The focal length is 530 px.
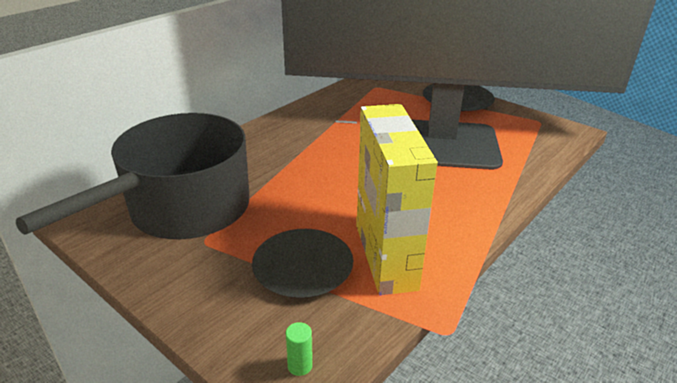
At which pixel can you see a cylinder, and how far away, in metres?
(298,349), 0.581 metres

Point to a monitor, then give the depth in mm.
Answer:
[467, 53], 940 mm

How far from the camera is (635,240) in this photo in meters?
2.09

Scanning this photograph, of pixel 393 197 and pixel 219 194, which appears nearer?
pixel 393 197

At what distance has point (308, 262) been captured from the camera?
0.76 m

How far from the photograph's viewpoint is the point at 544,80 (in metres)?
0.95

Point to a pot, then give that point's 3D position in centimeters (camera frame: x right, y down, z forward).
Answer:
(169, 195), at (-24.0, 0.6, 75.6)

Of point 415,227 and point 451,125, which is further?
point 451,125

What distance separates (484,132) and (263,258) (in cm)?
55.6

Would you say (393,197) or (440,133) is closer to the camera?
(393,197)

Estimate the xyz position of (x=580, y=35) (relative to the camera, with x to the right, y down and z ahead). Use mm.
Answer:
(409, -264, 901)

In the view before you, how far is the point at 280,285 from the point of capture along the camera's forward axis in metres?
0.71

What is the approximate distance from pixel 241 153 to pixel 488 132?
1.738ft

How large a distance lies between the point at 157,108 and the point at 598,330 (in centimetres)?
148.9

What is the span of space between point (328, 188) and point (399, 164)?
0.34 metres

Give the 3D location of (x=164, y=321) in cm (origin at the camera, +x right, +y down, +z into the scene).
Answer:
(-22.0, 16.5, 67.2)

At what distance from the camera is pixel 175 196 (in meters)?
0.76

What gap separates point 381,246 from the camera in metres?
0.67

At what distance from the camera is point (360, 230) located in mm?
805

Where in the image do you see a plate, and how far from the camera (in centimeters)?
(302, 262), 75.9 centimeters

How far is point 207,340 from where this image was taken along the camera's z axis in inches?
25.57
